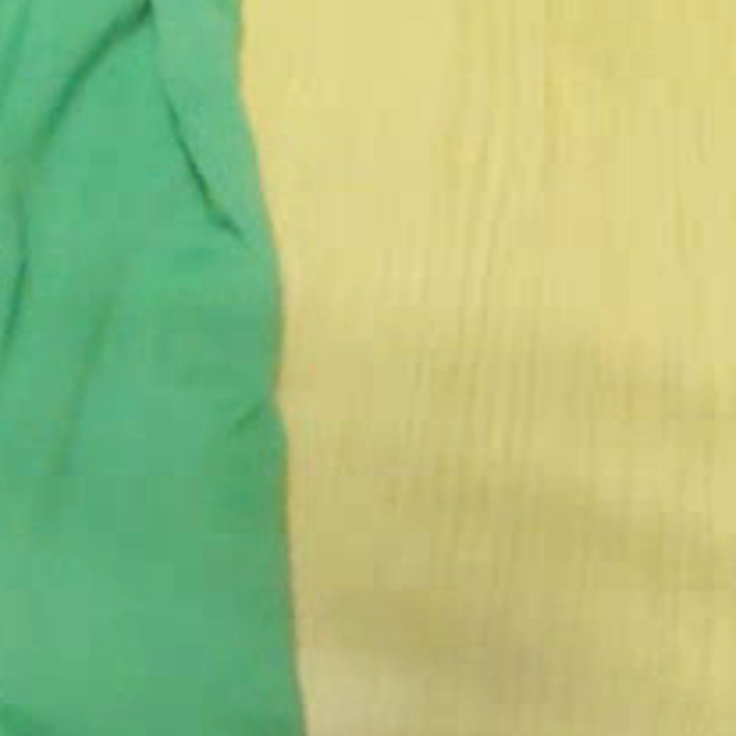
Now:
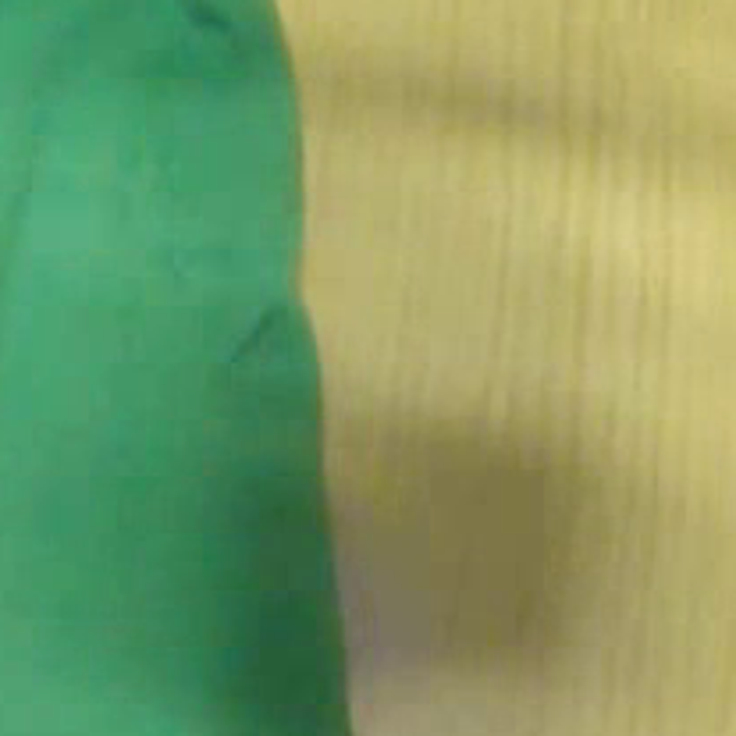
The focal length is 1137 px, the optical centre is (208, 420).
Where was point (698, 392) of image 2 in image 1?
[548, 471]
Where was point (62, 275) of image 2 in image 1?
[123, 384]
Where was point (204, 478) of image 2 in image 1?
[207, 514]
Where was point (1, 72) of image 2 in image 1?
[90, 253]
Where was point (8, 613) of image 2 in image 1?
[73, 594]
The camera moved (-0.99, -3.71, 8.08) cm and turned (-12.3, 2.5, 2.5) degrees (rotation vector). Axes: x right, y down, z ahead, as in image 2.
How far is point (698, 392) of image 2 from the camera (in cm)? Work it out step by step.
Match in image 1: (548, 471)
Lens distortion: too large to triangulate
Depth ~ 15.7 cm
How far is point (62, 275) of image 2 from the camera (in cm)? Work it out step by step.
Match in image 1: (123, 384)
Lens distortion: too large to triangulate
Depth ~ 15.9 cm
